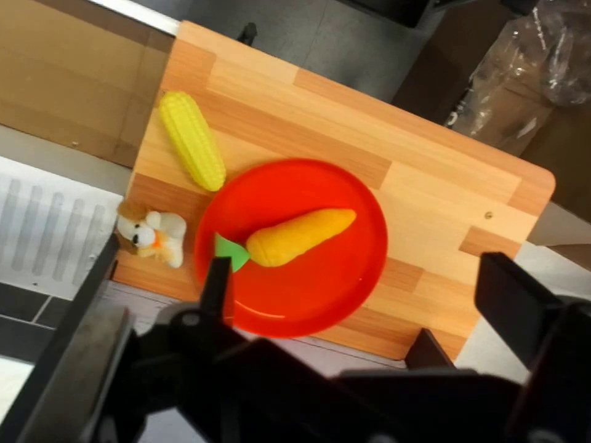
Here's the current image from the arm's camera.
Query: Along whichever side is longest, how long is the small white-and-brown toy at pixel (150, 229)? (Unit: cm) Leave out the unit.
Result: 5.9
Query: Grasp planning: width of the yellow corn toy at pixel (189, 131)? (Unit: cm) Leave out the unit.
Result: 3.3
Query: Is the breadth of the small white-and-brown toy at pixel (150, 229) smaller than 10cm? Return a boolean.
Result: True
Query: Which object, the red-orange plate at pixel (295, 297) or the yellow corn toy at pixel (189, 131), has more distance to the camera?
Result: red-orange plate
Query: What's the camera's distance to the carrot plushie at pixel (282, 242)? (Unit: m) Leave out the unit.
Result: 0.414
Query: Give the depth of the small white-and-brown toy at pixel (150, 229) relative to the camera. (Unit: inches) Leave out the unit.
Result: 15.5
